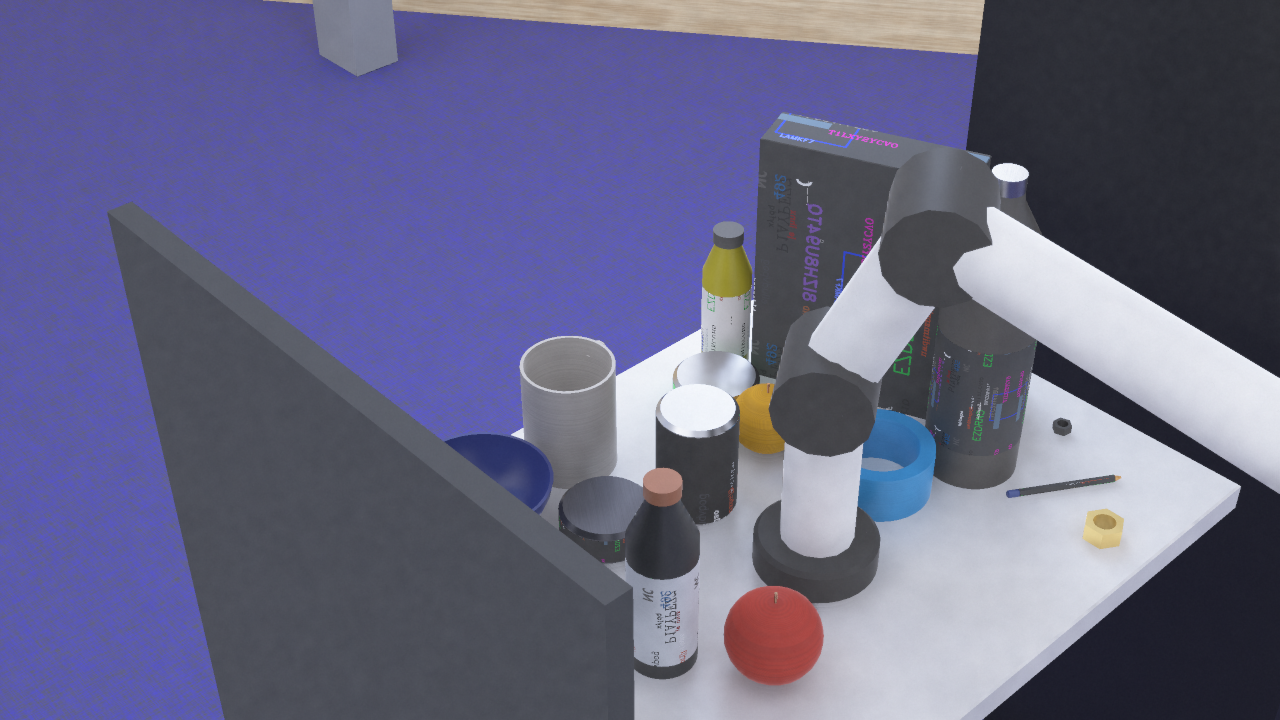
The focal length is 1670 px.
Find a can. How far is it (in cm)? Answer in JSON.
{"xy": [700, 448], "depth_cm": 144.3}
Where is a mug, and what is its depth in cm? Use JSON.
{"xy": [571, 416], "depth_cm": 149.2}
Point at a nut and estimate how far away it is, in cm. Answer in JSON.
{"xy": [1062, 426], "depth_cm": 161.1}
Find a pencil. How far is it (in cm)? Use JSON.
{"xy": [1062, 486], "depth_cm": 153.3}
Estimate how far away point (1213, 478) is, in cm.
154.9
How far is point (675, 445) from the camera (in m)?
1.449
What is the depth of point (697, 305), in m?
3.242
